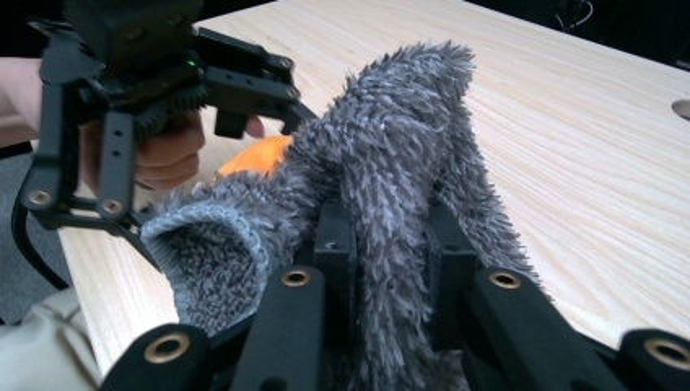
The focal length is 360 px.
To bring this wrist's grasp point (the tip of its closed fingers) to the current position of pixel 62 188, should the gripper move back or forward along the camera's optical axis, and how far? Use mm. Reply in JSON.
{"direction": "forward", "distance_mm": 22}

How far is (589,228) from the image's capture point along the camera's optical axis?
24.6 cm

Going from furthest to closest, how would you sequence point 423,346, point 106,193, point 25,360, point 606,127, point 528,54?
point 528,54
point 606,127
point 25,360
point 106,193
point 423,346

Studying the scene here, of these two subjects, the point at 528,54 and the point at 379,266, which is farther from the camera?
the point at 528,54

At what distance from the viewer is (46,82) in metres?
0.143

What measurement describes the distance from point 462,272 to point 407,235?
0.014m

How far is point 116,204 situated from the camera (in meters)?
0.140

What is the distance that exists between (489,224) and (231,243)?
7.0cm

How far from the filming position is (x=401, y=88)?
0.293 feet

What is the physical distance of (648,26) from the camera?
1211mm

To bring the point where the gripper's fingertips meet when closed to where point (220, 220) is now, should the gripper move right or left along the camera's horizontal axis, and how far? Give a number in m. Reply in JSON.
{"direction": "left", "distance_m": 0.041}

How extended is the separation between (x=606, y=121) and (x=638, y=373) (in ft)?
1.192

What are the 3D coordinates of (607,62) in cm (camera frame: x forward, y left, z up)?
(41.5, -31.2, 15.7)

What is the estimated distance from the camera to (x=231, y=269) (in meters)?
0.094

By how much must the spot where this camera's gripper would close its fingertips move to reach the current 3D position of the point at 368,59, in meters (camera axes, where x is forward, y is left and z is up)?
(0.315, -0.020, 0.170)

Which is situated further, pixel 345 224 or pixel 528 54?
pixel 528 54

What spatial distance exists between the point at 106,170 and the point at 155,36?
5.8cm

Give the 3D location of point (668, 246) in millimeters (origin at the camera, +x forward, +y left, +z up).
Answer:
(235, -216, -35)

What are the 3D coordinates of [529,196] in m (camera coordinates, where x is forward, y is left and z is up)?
(0.269, -0.141, -0.001)

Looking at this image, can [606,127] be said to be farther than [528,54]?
No

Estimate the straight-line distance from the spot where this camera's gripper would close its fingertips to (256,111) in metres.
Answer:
0.110

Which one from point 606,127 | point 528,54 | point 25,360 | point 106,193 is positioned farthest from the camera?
point 528,54

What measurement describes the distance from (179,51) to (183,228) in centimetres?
10.9

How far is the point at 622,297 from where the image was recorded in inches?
8.27

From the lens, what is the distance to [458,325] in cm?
7.3

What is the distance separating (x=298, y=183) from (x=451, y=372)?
59 mm

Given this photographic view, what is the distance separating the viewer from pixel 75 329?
0.286 metres
